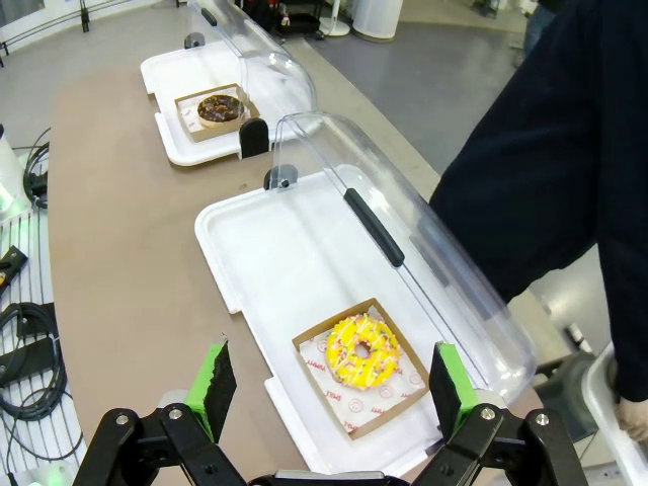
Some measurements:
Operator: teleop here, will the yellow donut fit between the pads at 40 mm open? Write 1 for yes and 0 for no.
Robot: 0
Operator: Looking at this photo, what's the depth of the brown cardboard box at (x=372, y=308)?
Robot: It's roughly 481 mm from the lens.
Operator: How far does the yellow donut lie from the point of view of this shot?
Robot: The depth is 426 mm.
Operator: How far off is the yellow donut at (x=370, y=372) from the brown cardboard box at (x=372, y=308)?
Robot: approx 90 mm
